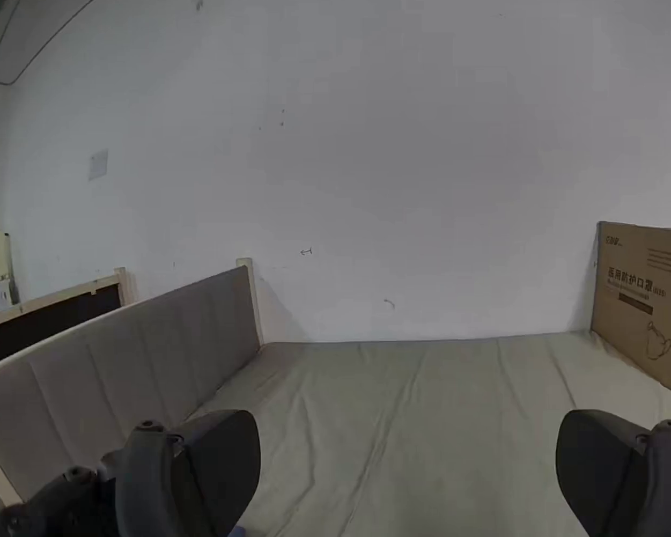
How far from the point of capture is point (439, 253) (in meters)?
1.122

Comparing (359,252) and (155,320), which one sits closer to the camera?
(155,320)

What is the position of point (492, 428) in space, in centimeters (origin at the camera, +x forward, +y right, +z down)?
(59.2, 35.5, 38.7)

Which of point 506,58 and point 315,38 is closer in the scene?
point 506,58

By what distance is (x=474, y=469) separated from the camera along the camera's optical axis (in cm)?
48.2

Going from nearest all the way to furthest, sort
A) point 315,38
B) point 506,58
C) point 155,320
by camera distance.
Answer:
point 155,320 → point 506,58 → point 315,38

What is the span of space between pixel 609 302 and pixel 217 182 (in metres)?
1.751

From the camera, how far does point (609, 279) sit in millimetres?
867

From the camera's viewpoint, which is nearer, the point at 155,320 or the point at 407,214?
the point at 155,320

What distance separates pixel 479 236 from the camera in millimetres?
1074

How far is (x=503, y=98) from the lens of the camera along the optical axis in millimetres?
955

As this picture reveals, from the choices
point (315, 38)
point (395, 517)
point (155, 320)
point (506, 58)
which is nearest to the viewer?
point (395, 517)

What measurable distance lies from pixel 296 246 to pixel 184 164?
27.76 inches

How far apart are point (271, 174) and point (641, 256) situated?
145.3 centimetres

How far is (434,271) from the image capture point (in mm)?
1138

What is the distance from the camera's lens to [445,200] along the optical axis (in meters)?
1.084

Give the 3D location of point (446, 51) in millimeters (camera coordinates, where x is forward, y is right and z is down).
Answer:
(976, 394, -888)

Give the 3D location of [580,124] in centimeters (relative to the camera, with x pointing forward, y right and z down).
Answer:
(88.0, 96.6, -62.3)

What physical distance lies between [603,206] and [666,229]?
0.421 m

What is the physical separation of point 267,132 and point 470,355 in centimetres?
119.5

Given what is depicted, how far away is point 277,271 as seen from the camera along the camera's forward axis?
129.2cm

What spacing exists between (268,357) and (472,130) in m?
1.192

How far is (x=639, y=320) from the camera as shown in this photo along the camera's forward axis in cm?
66.8
